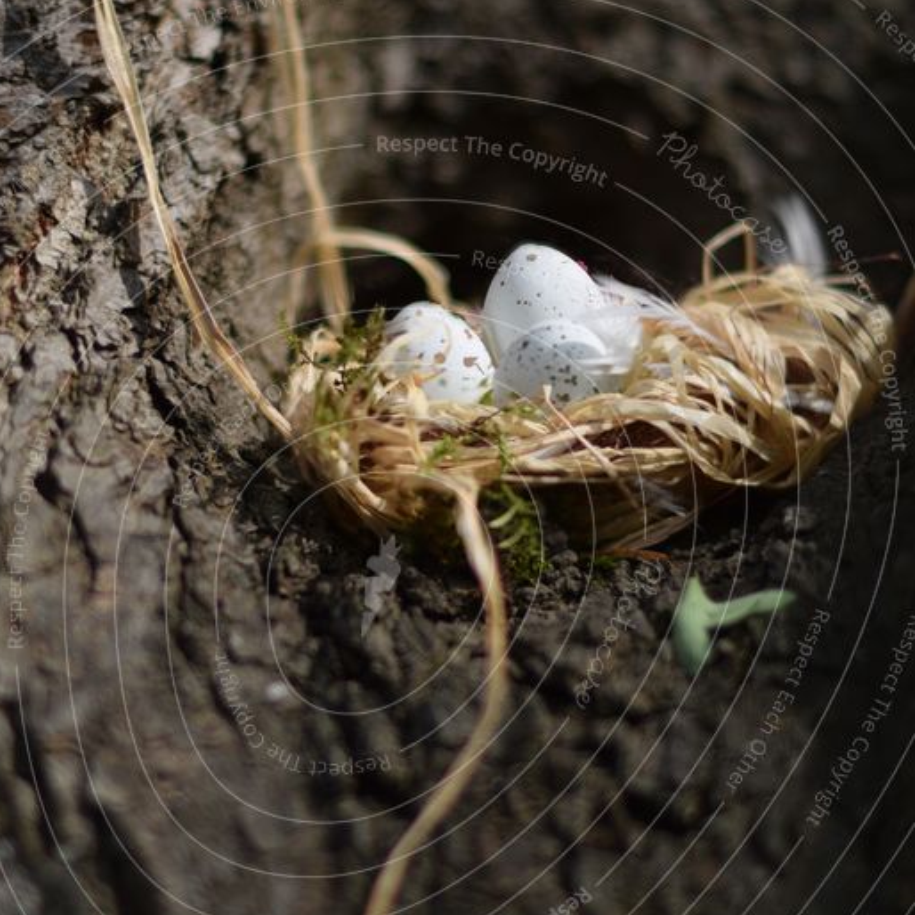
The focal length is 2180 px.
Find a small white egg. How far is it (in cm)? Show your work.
Position in the image: (534, 294)
Endpoints: (485, 321), (583, 267)
Apparent size = sqrt((583 - 485)^2 + (321 - 267)^2) = 112 px
Real size: about 2.0 cm
Depth = focal length * real size / apparent size = 2180 * 2.0 / 112 = 38.9 cm
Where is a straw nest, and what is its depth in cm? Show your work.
Position in the image: (616, 442)
Endpoints: (301, 458), (883, 367)
Apparent size = sqrt((883 - 301)^2 + (458 - 367)^2) = 589 px
Real size: about 10.2 cm
Depth = focal length * real size / apparent size = 2180 * 10.2 / 589 = 37.8 cm
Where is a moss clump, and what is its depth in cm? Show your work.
Position in the image: (515, 531)
Endpoints: (497, 483), (534, 581)
Apparent size = sqrt((534 - 497)^2 + (581 - 483)^2) = 105 px
Real size: about 1.8 cm
Depth = focal length * real size / apparent size = 2180 * 1.8 / 105 = 37.4 cm
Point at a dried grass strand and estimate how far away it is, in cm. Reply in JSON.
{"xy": [394, 890], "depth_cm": 36.0}
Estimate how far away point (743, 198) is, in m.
0.412
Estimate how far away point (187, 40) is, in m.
0.379
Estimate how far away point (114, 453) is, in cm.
36.6
